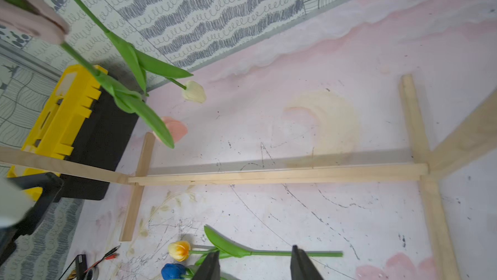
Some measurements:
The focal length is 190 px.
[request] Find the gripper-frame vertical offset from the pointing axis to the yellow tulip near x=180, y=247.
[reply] Down by 8.6 inches
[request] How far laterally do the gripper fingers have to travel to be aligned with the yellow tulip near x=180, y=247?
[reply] Left by 5.5 inches
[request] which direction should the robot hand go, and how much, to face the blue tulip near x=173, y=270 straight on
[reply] Left by 5.8 inches and down by 9.5 inches
